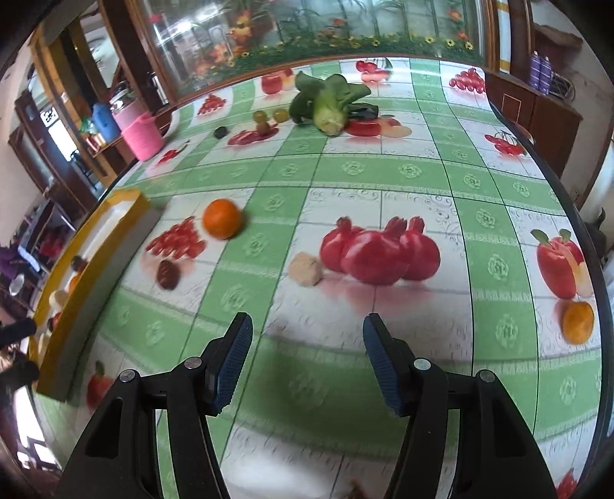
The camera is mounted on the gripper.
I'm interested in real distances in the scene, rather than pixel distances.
| direct distance point (143, 161)–point (183, 379) | 56.9 cm. |
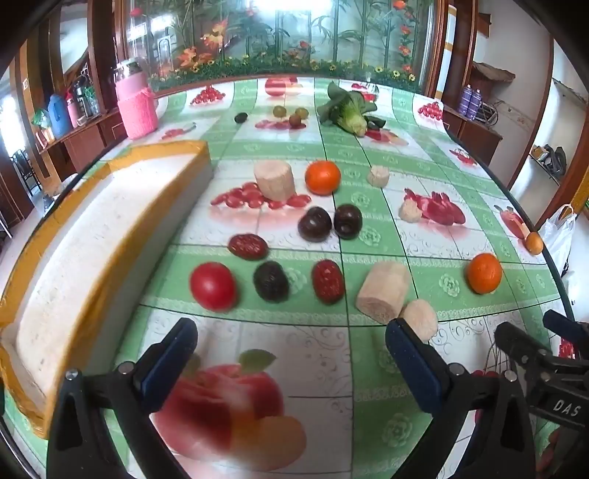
| direct distance point (246, 399)–point (225, 387) | 1.4 cm. |
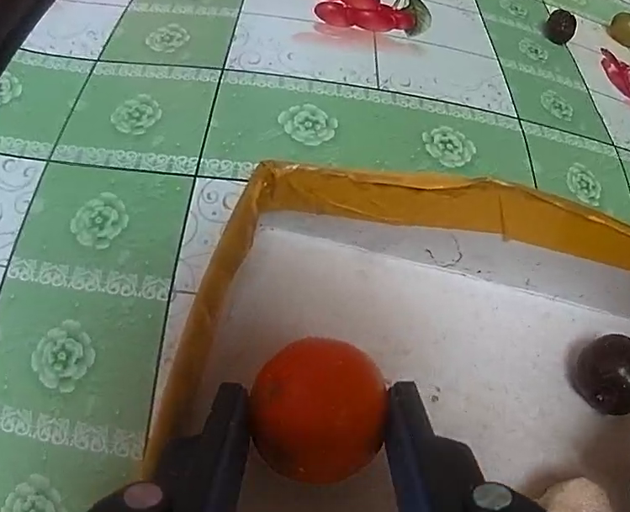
| direct distance point (269, 285)–point (507, 223) | 7.5 cm. |
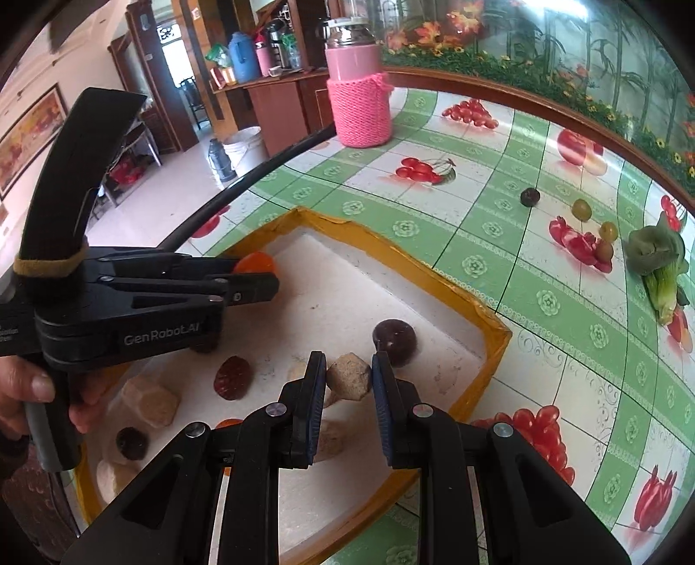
| direct distance point (167, 290)–point (141, 182) | 371.6 cm. |
